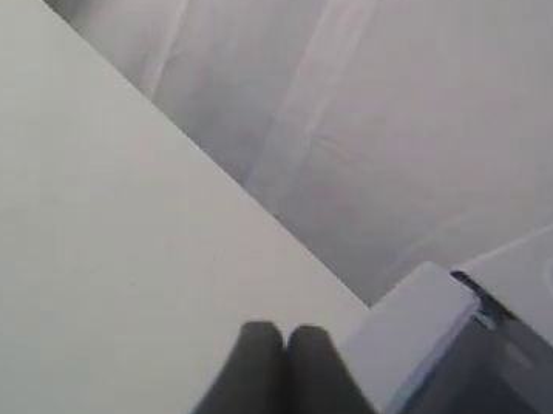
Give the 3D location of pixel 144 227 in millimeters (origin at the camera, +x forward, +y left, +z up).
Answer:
(729, 126, -20)

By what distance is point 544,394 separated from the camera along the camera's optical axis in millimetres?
307

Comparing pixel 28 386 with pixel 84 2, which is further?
pixel 84 2

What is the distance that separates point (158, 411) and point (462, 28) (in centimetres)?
45.6

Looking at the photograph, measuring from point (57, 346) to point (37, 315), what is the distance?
0.109 ft

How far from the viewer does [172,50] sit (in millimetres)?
927

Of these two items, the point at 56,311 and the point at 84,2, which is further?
the point at 84,2

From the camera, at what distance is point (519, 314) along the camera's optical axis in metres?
0.32

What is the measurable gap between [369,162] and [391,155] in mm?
27

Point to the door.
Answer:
[411,335]

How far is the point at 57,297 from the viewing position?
600mm

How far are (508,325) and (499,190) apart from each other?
1.497ft

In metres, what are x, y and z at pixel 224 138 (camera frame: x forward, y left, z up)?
(0.908, 0.062, 0.082)

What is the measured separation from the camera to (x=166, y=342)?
2.000 ft

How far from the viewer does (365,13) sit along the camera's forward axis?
78.8 cm

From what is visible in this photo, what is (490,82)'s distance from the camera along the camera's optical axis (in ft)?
2.40

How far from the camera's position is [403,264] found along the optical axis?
0.82m

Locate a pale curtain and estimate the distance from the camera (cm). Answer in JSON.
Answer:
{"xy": [442, 44], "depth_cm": 75.0}

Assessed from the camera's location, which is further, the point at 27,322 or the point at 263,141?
the point at 263,141
